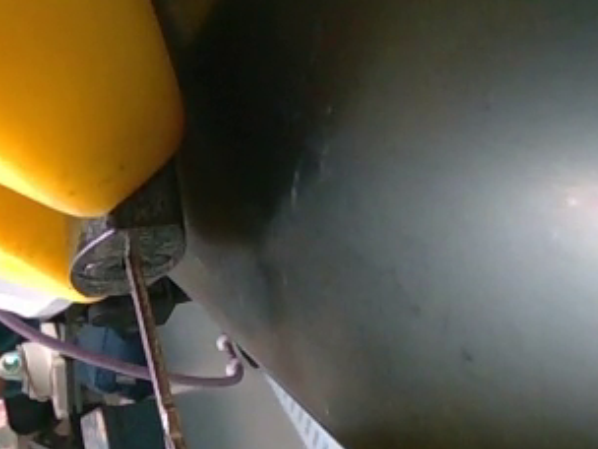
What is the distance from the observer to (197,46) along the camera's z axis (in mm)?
93

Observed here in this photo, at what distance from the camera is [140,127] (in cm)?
7.4

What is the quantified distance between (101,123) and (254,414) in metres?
0.557

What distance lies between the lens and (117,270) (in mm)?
90

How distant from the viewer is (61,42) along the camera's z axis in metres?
0.067

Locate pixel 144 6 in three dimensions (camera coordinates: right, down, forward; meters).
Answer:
(-0.015, -0.021, 0.073)

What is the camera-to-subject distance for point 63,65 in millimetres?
67

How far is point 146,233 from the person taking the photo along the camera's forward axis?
0.081 meters

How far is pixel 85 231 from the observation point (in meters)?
0.080

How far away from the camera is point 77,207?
0.242ft

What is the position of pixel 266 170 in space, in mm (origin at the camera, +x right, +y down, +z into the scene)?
(-4, -6, 87)

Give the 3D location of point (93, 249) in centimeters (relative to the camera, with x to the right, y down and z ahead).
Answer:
(-2.2, 0.3, 8.1)

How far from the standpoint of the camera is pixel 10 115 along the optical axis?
0.214 ft
